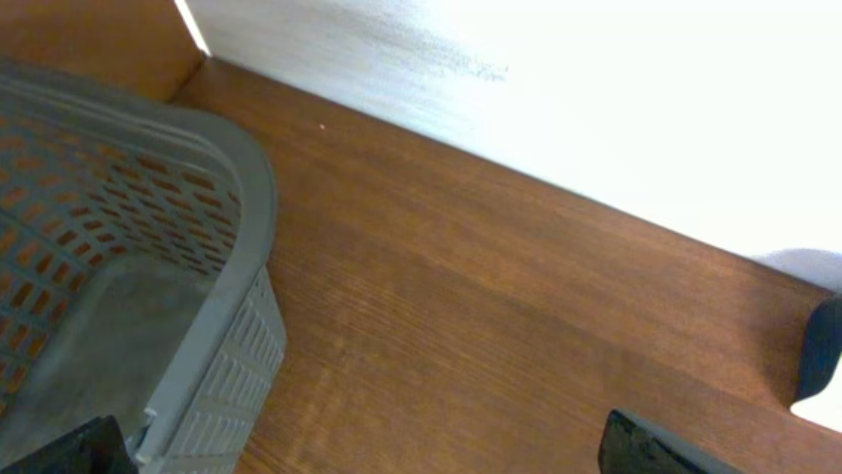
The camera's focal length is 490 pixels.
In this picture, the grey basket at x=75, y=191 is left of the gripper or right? Left.
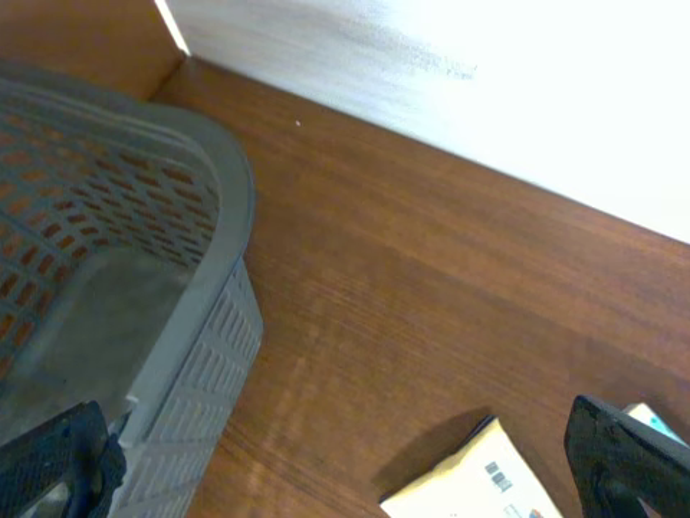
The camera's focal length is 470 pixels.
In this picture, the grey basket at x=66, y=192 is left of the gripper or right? Left.
